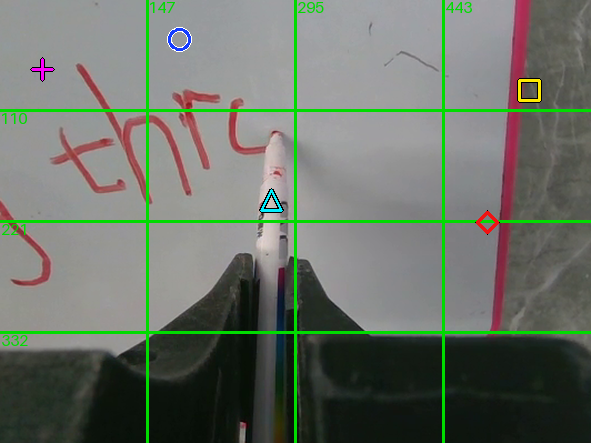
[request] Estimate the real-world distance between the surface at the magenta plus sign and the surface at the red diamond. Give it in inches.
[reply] 8.1 inches
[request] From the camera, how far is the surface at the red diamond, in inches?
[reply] 9.6 inches.
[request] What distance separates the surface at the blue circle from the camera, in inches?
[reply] Depth: 6.2 inches.
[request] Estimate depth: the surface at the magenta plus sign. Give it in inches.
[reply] Maybe 6.1 inches.
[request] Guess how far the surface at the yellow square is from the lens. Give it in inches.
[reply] Estimated at 15.4 inches.
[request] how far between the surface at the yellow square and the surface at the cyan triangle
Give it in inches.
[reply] That's roughly 12.8 inches.
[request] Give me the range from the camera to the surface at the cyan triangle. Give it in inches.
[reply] Depth: 6.2 inches.
